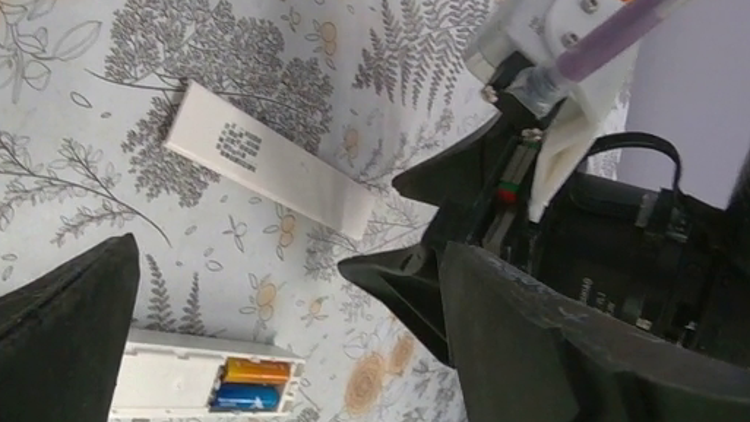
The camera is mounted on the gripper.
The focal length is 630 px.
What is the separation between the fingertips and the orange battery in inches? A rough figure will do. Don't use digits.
six inches
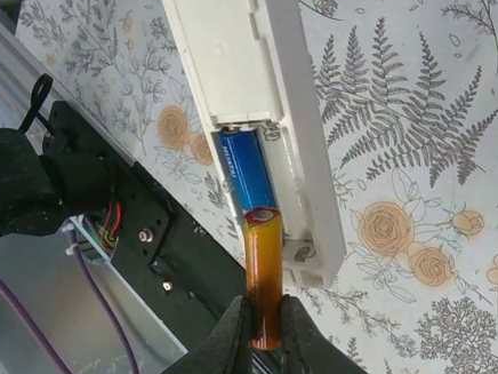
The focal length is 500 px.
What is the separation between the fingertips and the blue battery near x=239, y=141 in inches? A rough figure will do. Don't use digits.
two inches
